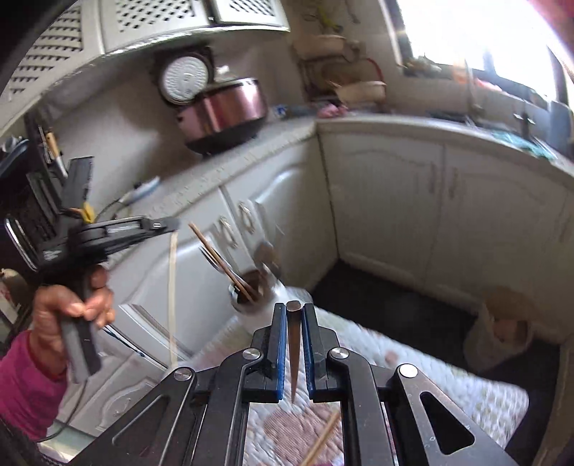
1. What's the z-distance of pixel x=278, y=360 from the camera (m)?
0.08 meters.
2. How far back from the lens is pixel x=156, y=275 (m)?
0.46 meters.
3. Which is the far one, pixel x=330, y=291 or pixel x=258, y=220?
Pixel x=330, y=291.
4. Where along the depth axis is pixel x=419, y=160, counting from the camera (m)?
0.55 meters.
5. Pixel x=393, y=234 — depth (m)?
0.82 meters.
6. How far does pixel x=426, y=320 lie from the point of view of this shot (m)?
0.80 meters.
